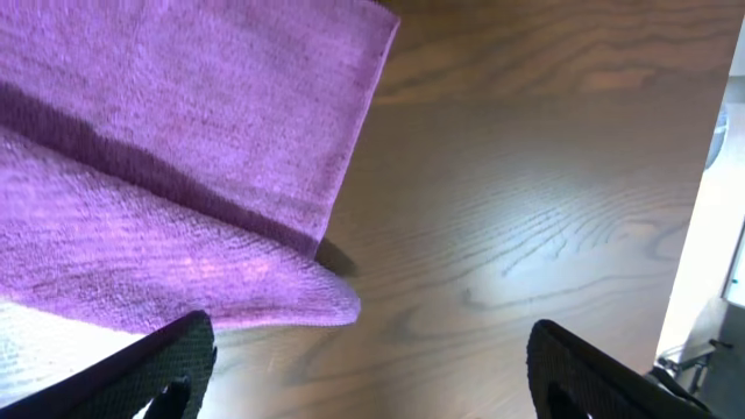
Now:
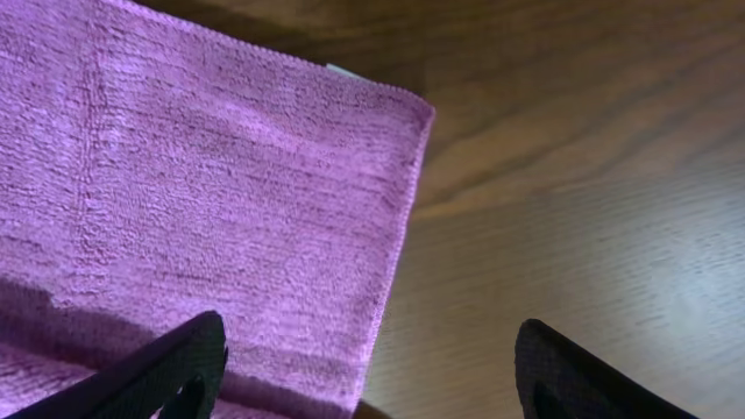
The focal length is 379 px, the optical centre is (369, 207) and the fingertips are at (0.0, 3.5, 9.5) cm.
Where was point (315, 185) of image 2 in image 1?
[310, 67]
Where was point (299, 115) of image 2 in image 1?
[312, 10]
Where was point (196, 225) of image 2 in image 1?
[221, 83]
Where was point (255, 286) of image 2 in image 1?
[259, 138]
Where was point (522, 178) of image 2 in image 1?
[437, 86]
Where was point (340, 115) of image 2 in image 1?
[339, 16]
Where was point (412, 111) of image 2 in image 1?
[384, 20]
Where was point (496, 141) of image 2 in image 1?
[424, 58]
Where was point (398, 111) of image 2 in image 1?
[375, 20]
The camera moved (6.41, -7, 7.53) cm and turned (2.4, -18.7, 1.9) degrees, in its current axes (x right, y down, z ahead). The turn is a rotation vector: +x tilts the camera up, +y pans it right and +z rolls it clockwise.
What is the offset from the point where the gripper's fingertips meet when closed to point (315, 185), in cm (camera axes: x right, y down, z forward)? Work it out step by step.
In image 1: (310, 67)
Lens distortion: small
With the camera's turn undone = (310, 67) rotated by (-2.4, 18.7, -1.9) degrees = (430, 85)
Disparity in x = 430 - 315 = 115 px
Pixels from centre = 430 - 369 = 61 px
Depth = (focal length * move right - pixels from centre * move ahead) / disparity = (379 * 6.41 - 61 * 7.53) / 115 = (2429.39 - 459.33) / 115 = 1970.06 / 115 = 17.1 cm
Right of the camera = (x - centre x) * depth / focal length = (315 - 369) * 17.1 / 379 = -2.4 cm
Down from the camera = (y - centre y) * depth / focal length = (185 - 207) * 17.1 / 379 = -1.0 cm
Offset = (right, down, depth) - fingertips = (-2.4, -1.0, 17.1) - (0.0, 3.5, 9.5) = (-2.4, -4.5, 7.6) cm
Between the fingers? no
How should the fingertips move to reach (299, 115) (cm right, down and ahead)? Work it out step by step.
In image 1: (312, 10)
Lens distortion: small
With the camera's turn undone = (312, 10) rotated by (-2.4, 18.7, -1.9) degrees = (431, 29)
Disparity in x = 431 - 299 = 132 px
Pixels from centre = 431 - 369 = 62 px
Depth = (focal length * move right - pixels from centre * move ahead) / disparity = (379 * 6.41 - 62 * 7.53) / 132 = (2429.39 - 466.86) / 132 = 1962.53 / 132 = 14.9 cm
Right of the camera = (x - centre x) * depth / focal length = (299 - 369) * 14.9 / 379 = -2.8 cm
Down from the camera = (y - centre y) * depth / focal length = (115 - 207) * 14.9 / 379 = -3.6 cm
Offset = (right, down, depth) - fingertips = (-2.8, -3.6, 14.9) - (0.0, 3.5, 9.5) = (-2.8, -7.1, 5.4) cm
Between the fingers? no
